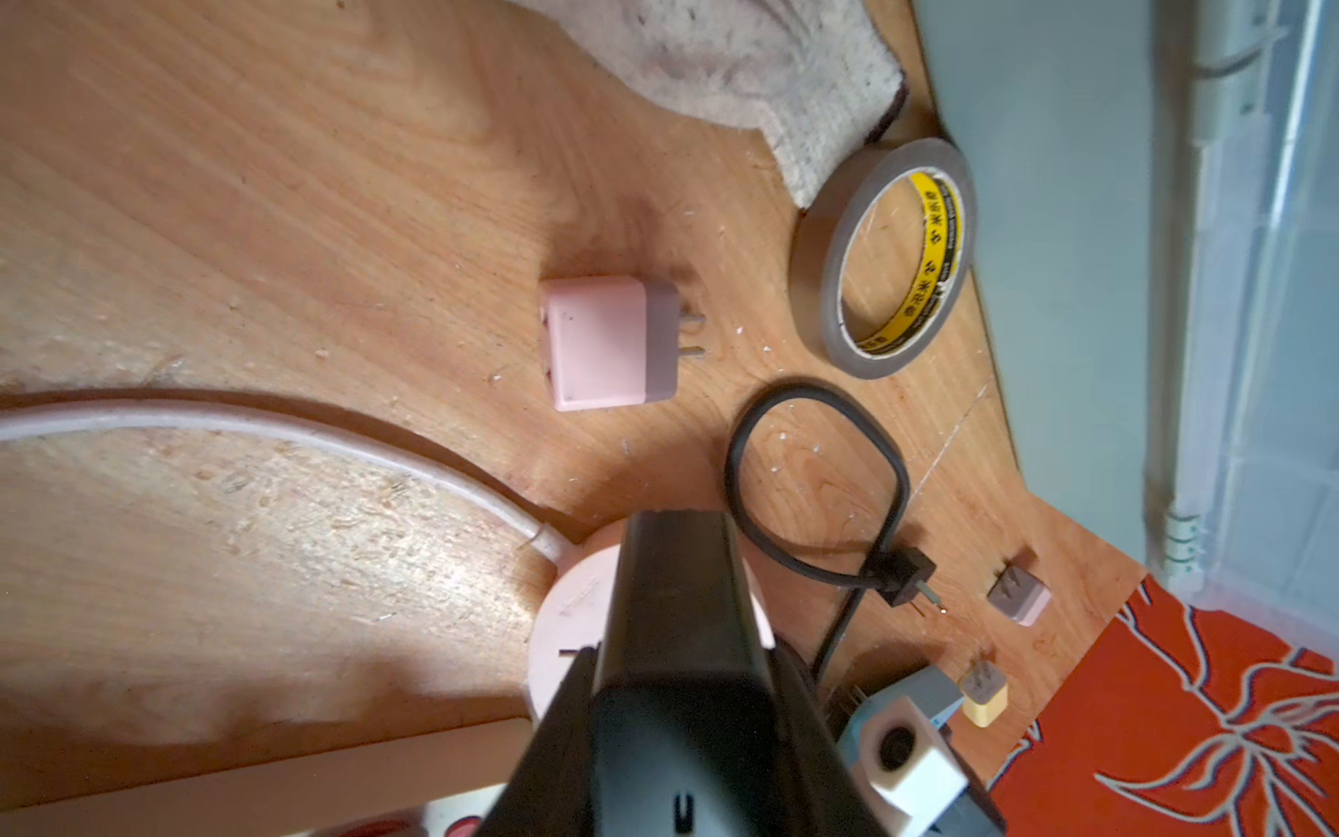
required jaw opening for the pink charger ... 4.7 cm
